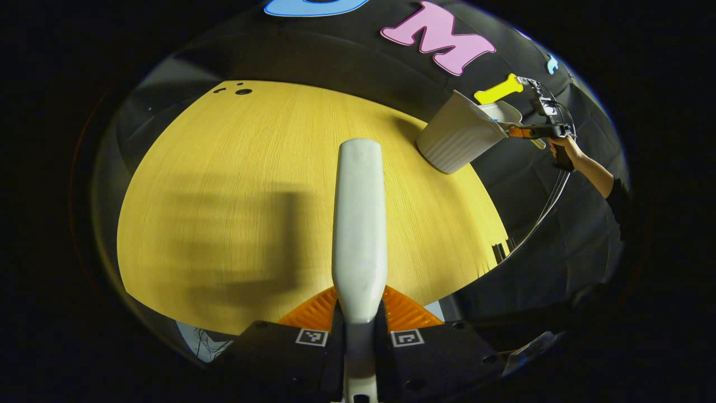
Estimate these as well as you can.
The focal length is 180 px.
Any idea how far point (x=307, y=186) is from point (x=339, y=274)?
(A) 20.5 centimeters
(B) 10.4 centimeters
(A)
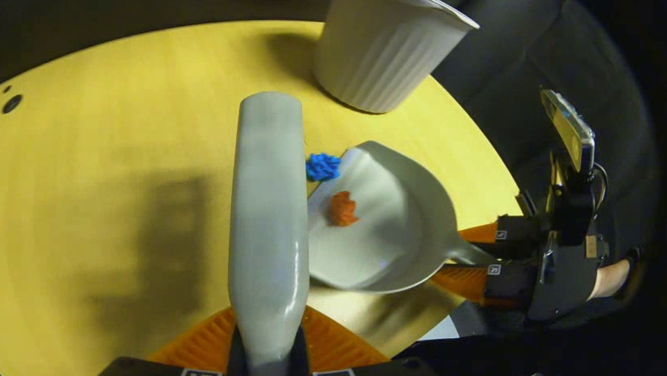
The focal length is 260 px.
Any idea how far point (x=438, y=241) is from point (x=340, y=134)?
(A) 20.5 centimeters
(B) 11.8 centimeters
(A)
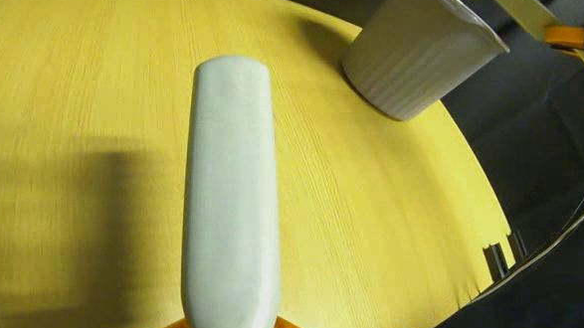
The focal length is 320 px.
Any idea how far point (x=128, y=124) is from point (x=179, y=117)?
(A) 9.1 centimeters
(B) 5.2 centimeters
(B)
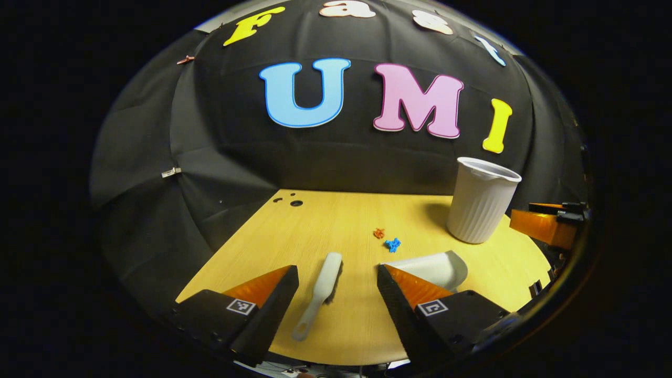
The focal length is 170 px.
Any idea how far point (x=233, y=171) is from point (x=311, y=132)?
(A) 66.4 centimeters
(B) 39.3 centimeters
(B)
